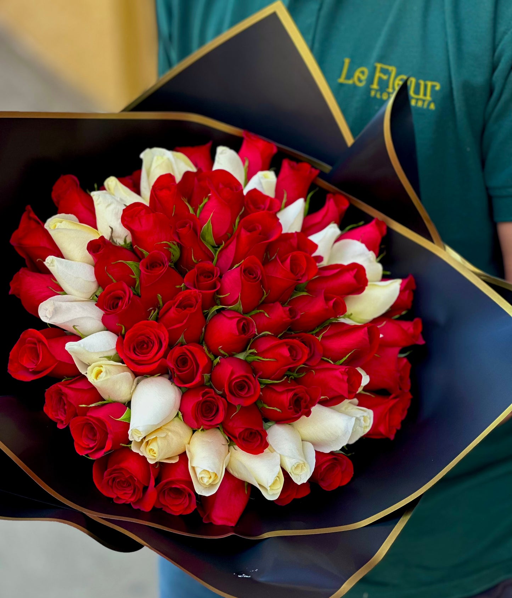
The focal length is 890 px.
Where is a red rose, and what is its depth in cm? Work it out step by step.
Pixel: (42, 355)
Opposite edges: (9, 360), (79, 339)
Apparent span = √((79 - 9)² + (360 - 339)²) = 73 px
Actual span ≈ 5.9 cm
Depth = focal length · actual span / apparent span = 890 · 5.9 / 73 = 71.9 cm
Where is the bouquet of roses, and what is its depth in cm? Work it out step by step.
Pixel: (212, 330)
Opposite edges: (11, 240), (406, 411)
Apparent span = √((406 - 11)² + (411 - 240)²) = 430 px
Actual span ≈ 35.3 cm
Depth = focal length · actual span / apparent span = 890 · 35.3 / 430 = 73.1 cm
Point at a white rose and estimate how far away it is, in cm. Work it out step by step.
Pixel: (325, 428)
Opposite edges: (291, 425), (351, 431)
Apparent span = √((351 - 291)² + (431 - 425)²) = 60 px
Actual span ≈ 5.0 cm
Depth = focal length · actual span / apparent span = 890 · 5.0 / 60 = 74.2 cm
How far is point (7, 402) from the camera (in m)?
0.719
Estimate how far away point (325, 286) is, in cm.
76.6
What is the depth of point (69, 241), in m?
0.752
